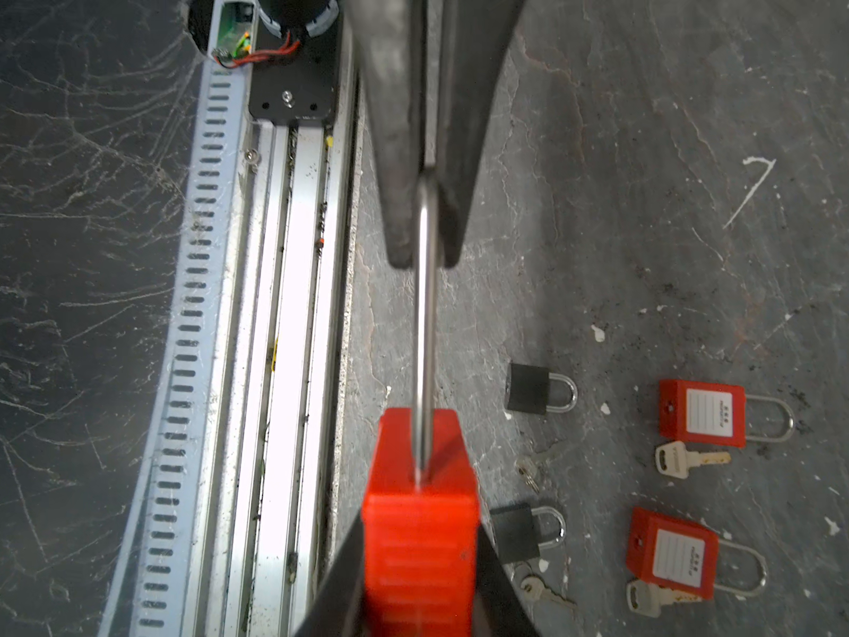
### If the robot finishes with the white-headed key at (690,458) and moves on to the red padlock at (421,530), is its sideways motion in the image to the right or left?
left

### If the camera were focused on the white-headed key at (690,458), would switching to the red padlock at (421,530) mean focusing farther away?
no

### Nudge the white-headed key at (690,458) a little leftward in the picture: are the red padlock at (421,530) and the white-headed key at (690,458) then closer together or further apart?
closer together

